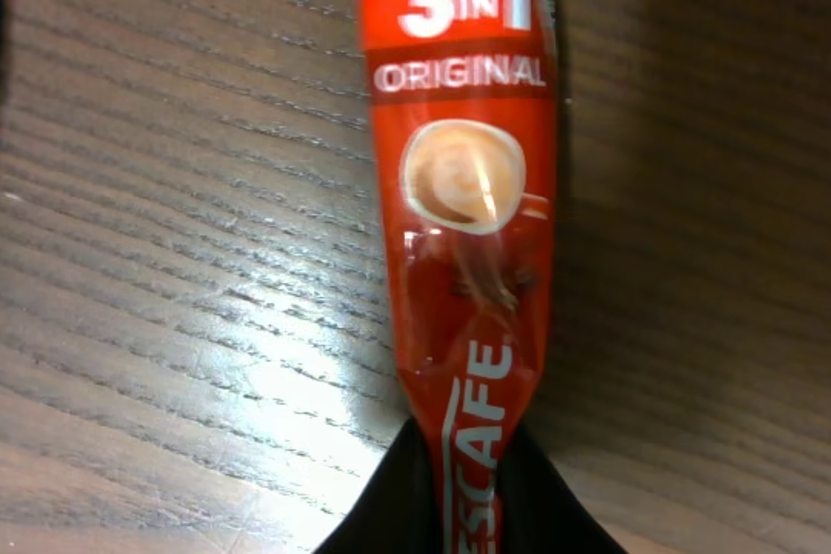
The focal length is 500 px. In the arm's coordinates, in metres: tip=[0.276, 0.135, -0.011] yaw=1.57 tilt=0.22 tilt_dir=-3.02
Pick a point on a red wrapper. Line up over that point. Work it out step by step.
Red wrapper: at (462, 56)
Where the gripper would land: (451, 458)
Offset right in the image ≈ 0.002 m
Offset up in the image ≈ 0.070 m
Image right, in the arm's axes = (cos(yaw), sin(yaw)) = (cos(1.57), sin(1.57)) = (0.001, 1.000)
Image up, in the arm's axes = (-sin(yaw), cos(yaw)) = (-1.000, 0.001)
Move = offset right × image right + offset up × image up = 0.002 × (0.001, 1.000) + 0.070 × (-1.000, 0.001) = (-0.070, 0.002) m
Target = tip + move = (0.276, 0.135) + (-0.070, 0.002) = (0.206, 0.137) m
Distance to move = √((-0.070)² + 0.002²) = 0.070 m
Lined up before the move (within 0.02 m)? 0.070 ≥ 0.02, so no
